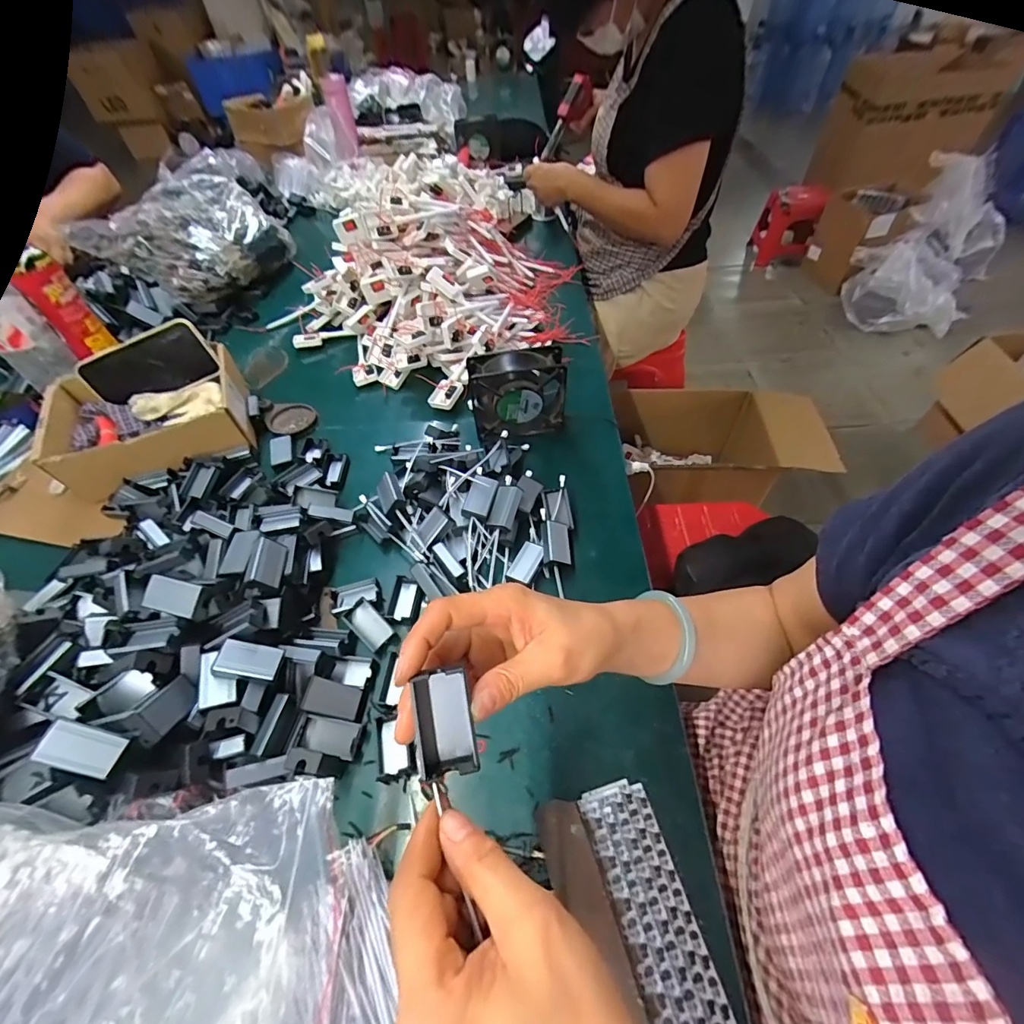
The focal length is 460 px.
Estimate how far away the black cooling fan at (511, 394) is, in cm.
60.4
